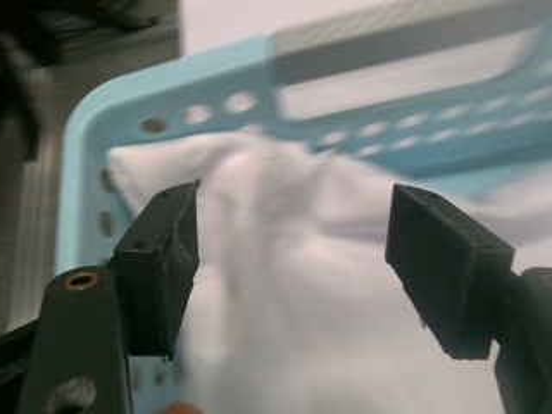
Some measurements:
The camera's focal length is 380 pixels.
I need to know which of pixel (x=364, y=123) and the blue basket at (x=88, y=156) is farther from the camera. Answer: Pixel (x=364, y=123) is the more distant one.
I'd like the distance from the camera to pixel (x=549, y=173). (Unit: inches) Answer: 6.7 inches.
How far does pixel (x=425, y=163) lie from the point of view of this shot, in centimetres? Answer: The depth is 17.5 centimetres.
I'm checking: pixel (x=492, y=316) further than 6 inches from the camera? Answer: no
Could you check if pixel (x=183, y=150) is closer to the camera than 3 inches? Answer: no
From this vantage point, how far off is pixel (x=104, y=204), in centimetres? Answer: Roughly 11.5 centimetres.
